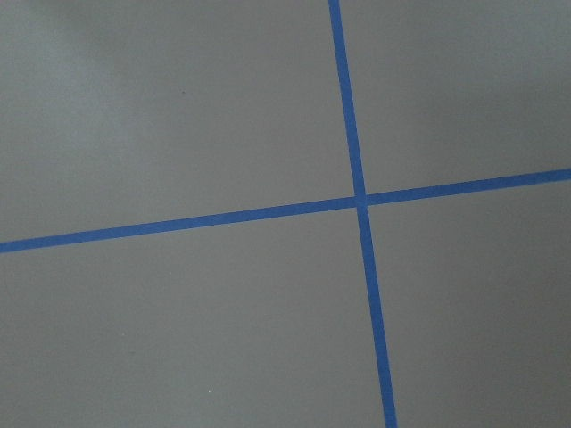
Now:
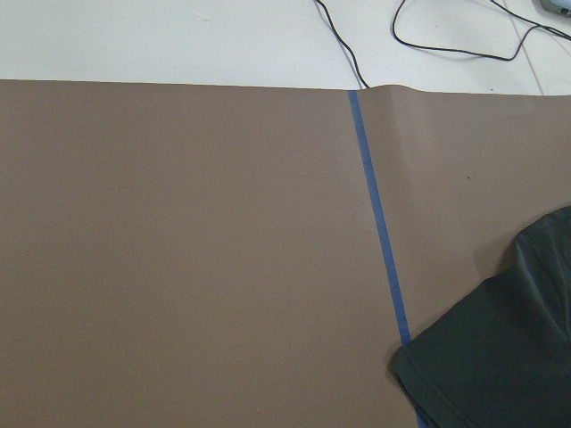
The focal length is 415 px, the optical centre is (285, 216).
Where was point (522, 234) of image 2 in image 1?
out of view
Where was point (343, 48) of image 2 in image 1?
out of view
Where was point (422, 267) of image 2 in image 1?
out of view
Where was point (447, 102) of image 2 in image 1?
out of view
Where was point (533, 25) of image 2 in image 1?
out of view
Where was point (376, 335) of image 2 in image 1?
out of view
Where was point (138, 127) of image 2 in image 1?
out of view
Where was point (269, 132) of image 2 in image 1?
out of view
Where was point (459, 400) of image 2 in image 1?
out of view
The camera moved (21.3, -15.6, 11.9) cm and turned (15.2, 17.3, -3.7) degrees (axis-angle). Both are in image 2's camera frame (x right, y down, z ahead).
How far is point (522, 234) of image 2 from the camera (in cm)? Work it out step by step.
In image 1: out of view, so can't triangulate
Depth ≈ 45.0 cm
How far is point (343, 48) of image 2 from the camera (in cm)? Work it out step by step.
In image 1: out of view, so can't triangulate
Depth ≈ 64.3 cm
